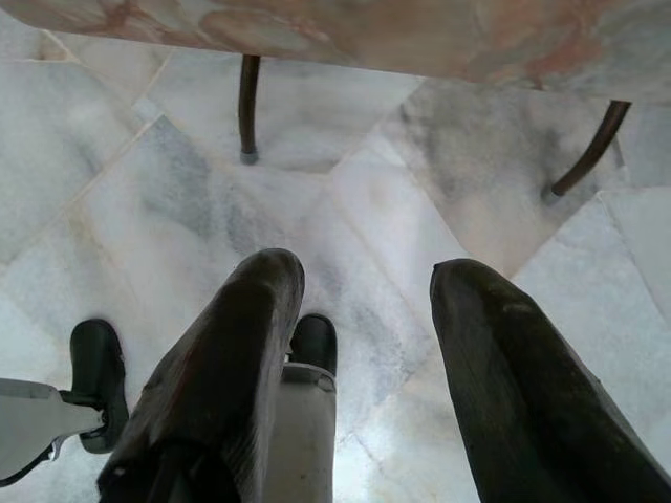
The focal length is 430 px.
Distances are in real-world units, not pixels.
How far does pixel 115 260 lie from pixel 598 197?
2.500 ft

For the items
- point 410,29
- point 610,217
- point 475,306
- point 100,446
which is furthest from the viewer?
point 610,217

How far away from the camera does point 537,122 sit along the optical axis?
66.5 centimetres

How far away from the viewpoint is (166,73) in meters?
0.67

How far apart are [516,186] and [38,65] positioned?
773mm

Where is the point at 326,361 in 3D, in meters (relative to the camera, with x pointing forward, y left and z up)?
(0.613, 0.008, -0.169)

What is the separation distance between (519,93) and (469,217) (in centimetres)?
21.4

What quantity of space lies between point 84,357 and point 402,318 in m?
0.47

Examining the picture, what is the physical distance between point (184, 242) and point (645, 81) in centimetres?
59.5

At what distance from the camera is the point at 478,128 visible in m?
0.67

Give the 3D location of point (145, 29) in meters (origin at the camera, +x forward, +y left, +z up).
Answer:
(0.370, 0.163, 0.188)

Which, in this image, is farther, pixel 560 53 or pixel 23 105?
pixel 23 105

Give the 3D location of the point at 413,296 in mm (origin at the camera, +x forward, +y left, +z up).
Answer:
(657, -127, -80)

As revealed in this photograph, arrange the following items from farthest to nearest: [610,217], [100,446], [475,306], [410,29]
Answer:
[610,217] > [100,446] > [410,29] > [475,306]

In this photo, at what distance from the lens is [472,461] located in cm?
7.6

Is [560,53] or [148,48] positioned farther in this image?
[148,48]

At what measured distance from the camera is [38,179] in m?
0.66

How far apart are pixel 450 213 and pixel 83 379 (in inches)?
23.14

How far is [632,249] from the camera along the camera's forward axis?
26.04 inches

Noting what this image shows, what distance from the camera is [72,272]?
0.65m

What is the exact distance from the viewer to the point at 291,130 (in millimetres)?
664

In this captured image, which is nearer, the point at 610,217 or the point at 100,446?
the point at 100,446

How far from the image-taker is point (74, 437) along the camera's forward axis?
64.0 cm
